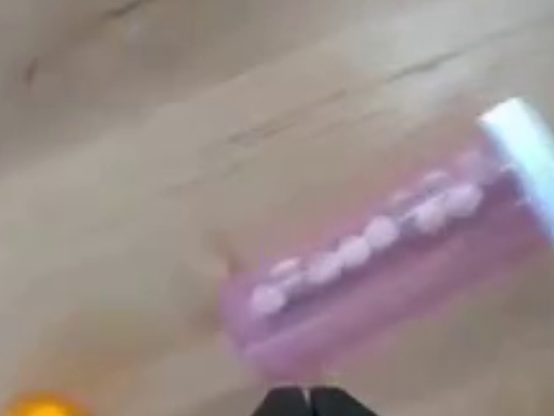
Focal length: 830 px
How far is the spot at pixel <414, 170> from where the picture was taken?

That's 0.161 m.

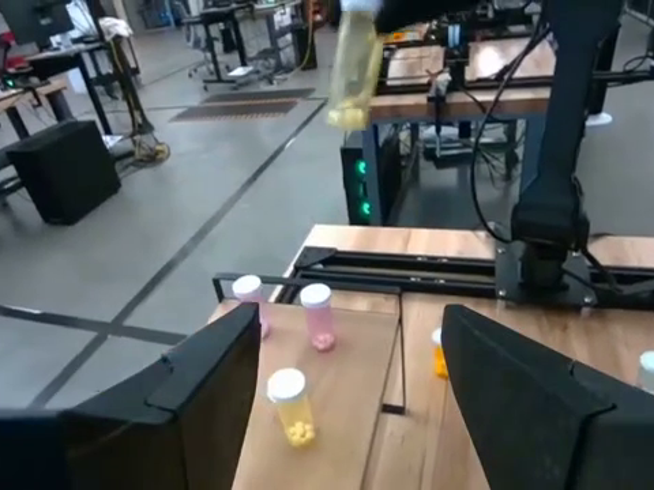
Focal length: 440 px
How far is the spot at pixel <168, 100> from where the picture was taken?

That's 5.144 m.

